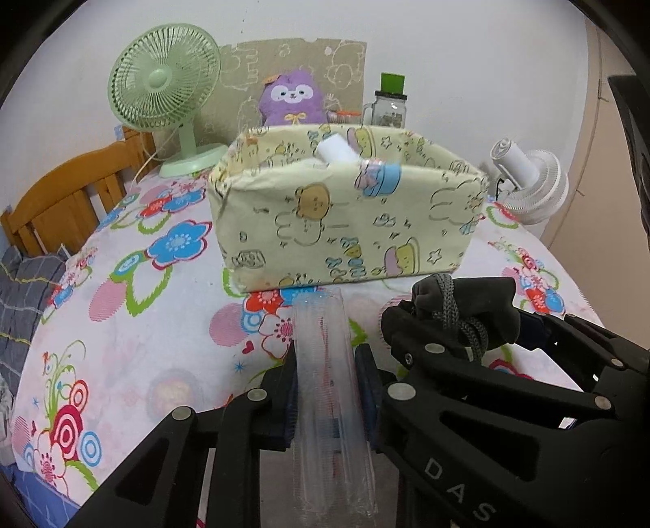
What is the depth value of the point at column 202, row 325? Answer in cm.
17.0 centimetres
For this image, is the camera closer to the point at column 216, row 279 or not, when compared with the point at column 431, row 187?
No
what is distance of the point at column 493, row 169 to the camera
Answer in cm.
69.9 centimetres
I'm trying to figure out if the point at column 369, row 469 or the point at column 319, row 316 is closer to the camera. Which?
The point at column 369, row 469
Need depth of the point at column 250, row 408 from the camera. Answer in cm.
7.0 centimetres
